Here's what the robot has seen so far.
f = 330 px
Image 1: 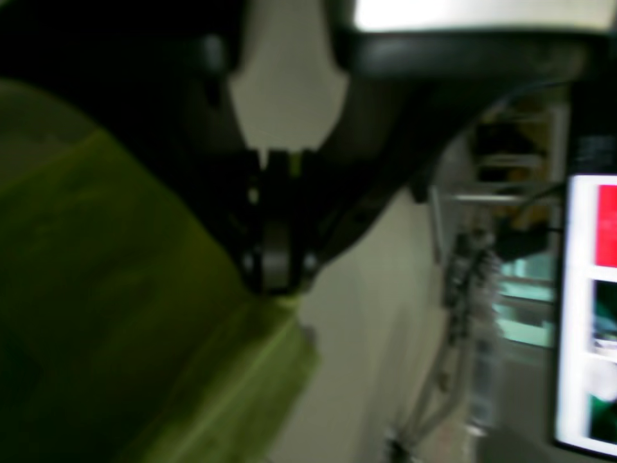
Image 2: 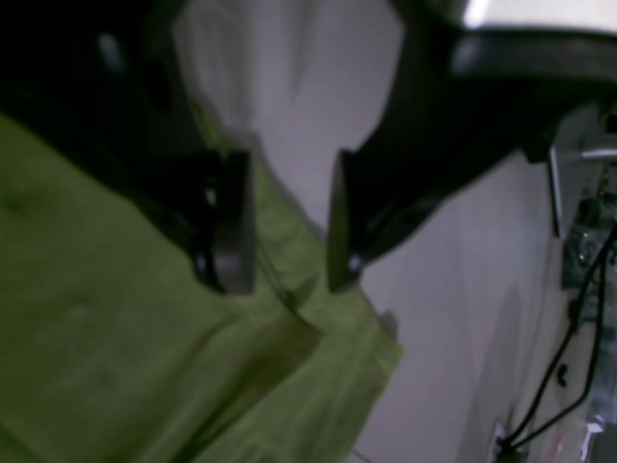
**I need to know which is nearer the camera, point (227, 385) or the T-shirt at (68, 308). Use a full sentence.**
In this photo, of point (227, 385) and the T-shirt at (68, 308), the one closer to the camera is the T-shirt at (68, 308).

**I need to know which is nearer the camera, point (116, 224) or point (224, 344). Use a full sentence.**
Weighing point (116, 224) against point (224, 344) for camera distance, the nearer is point (116, 224).

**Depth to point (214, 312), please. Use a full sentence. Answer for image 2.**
The camera depth at point (214, 312) is 15.1 centimeters.

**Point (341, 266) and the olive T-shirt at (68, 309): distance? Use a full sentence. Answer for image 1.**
The distance separating point (341, 266) and the olive T-shirt at (68, 309) is roughly 26.2 centimeters.

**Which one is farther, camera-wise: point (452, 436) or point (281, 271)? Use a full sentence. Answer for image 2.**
Out of point (452, 436) and point (281, 271), the one further from the camera is point (452, 436).

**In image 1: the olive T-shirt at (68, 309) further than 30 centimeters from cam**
No.

